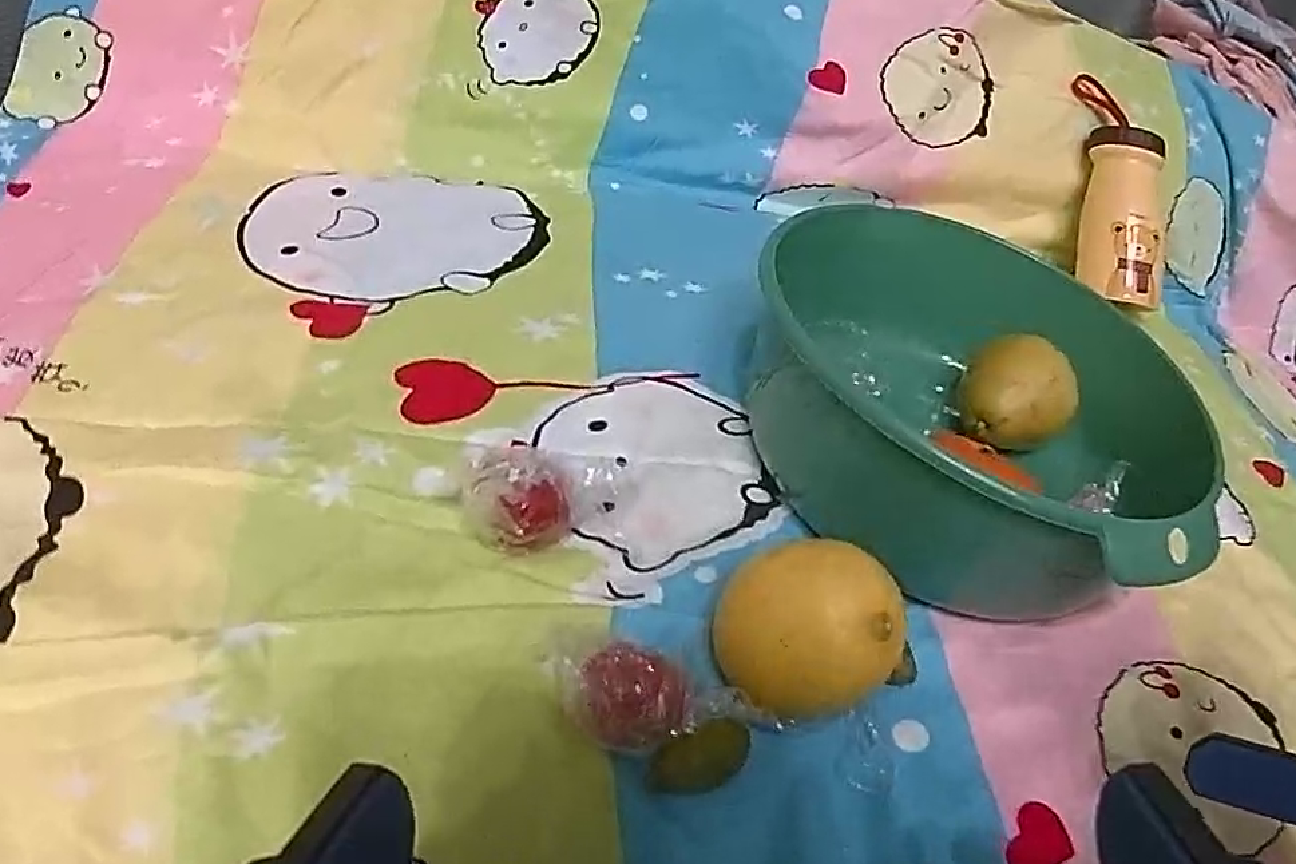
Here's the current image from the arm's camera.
- the colourful cartoon cloth at 372,154 compared to the beige bottle at 1122,209, nearer: colourful cartoon cloth
- width of the big yellow citrus fruit at 811,631 (mm): 54
- the green bowl at 878,300 distance to camera (mm): 386
